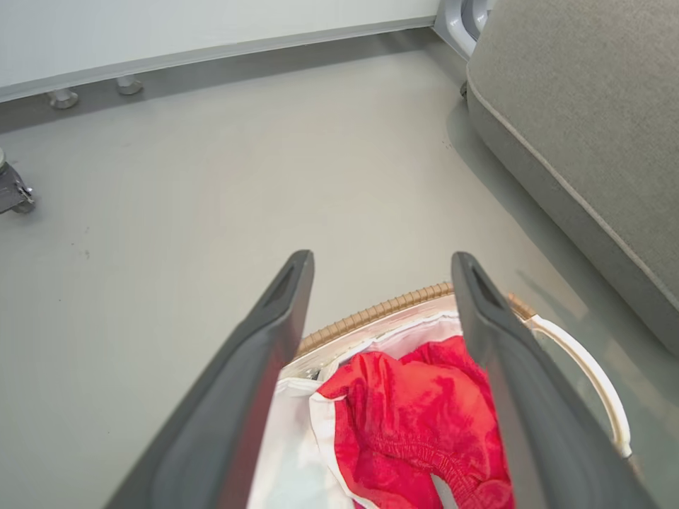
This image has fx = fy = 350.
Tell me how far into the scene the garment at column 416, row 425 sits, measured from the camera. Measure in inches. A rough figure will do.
11
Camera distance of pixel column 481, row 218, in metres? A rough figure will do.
0.53
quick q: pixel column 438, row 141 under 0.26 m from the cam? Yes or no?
No.
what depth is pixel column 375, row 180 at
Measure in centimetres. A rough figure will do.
56
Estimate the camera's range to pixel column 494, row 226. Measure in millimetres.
529
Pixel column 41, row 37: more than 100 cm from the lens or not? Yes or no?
No.
